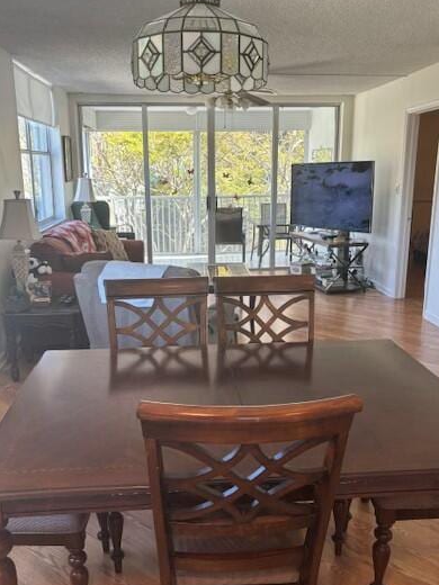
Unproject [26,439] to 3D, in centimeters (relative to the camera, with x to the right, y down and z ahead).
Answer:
(-52, 40, 137)

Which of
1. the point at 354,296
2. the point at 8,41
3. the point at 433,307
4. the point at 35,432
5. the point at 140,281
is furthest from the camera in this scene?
the point at 354,296

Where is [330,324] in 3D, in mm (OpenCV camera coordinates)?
(1047, 304, 4807)

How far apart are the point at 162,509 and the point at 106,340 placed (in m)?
2.12

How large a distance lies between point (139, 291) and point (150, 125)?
524 cm

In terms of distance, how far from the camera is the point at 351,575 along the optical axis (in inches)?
72.9

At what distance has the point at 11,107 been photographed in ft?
14.1

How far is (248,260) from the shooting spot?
762 cm

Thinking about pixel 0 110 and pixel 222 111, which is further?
pixel 222 111

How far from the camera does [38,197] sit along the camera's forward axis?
5.57m

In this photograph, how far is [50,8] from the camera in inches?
119

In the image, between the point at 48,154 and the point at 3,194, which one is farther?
the point at 48,154

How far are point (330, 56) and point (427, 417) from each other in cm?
384

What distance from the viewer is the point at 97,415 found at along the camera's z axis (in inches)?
59.1

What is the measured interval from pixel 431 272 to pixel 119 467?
4.39 meters

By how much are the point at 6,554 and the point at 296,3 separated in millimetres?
3107

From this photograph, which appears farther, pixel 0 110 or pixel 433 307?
pixel 433 307

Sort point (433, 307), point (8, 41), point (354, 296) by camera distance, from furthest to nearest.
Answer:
point (354, 296)
point (433, 307)
point (8, 41)

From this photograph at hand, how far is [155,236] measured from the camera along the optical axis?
7472 mm

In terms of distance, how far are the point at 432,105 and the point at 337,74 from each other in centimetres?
105

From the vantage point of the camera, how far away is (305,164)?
6383 mm

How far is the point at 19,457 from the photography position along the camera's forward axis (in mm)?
1287

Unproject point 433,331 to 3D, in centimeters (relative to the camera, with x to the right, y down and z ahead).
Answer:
(194, 35, 461)
